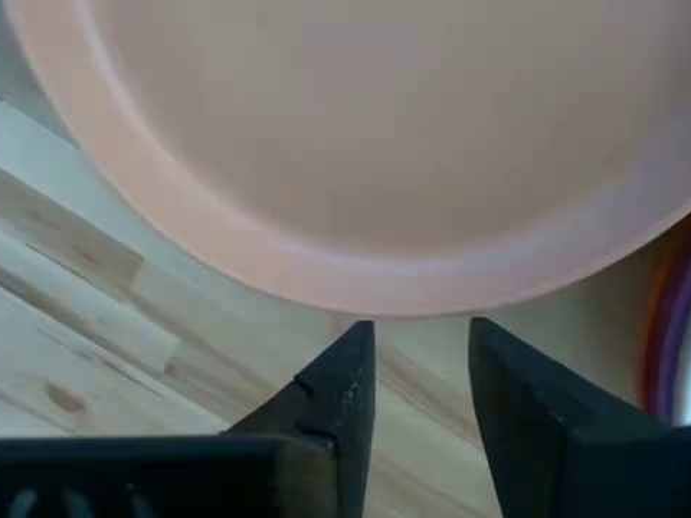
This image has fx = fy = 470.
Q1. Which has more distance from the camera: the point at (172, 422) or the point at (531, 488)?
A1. point at (172, 422)

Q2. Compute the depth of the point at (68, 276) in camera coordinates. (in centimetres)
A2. 35.7

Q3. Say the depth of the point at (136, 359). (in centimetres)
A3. 36.9

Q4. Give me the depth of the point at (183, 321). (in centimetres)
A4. 35.2

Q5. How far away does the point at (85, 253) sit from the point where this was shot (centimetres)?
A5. 34.8

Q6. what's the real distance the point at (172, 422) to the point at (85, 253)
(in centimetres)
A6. 14.7

